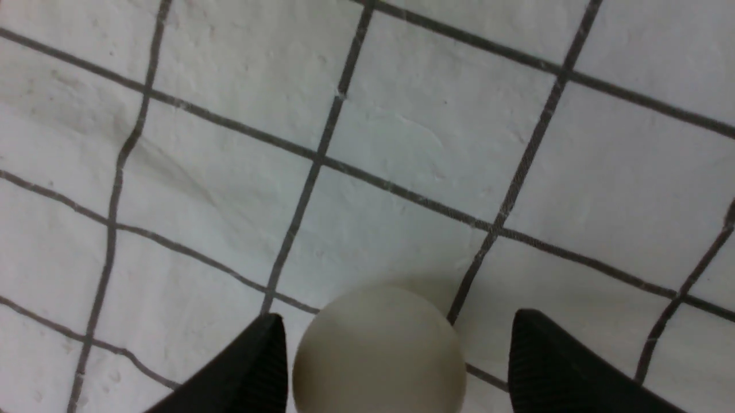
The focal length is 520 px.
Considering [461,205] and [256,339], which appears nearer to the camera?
[256,339]

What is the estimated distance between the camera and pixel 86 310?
15.5 centimetres

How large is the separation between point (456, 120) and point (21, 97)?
0.12 m

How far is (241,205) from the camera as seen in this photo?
0.14 metres

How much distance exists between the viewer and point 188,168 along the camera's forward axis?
139 millimetres

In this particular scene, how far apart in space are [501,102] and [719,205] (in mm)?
56

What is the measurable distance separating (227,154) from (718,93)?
11.8 cm

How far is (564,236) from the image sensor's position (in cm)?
12.8

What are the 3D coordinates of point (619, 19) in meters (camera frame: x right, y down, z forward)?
(0.057, -0.043, 0.118)

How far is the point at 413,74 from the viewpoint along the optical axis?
0.415 ft

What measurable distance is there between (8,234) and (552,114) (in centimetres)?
15.5

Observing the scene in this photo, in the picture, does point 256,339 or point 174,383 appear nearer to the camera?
point 256,339

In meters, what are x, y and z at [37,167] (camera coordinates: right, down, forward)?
(-0.093, -0.012, 0.147)

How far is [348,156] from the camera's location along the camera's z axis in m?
0.13

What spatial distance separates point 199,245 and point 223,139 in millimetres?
30

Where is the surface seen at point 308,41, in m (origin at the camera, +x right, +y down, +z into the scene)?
(-0.015, -0.042, 0.128)

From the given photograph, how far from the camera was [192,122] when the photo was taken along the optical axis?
0.14 meters

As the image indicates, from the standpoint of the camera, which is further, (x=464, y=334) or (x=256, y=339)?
(x=464, y=334)

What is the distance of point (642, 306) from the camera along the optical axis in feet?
0.42

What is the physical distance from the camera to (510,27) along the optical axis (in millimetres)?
121
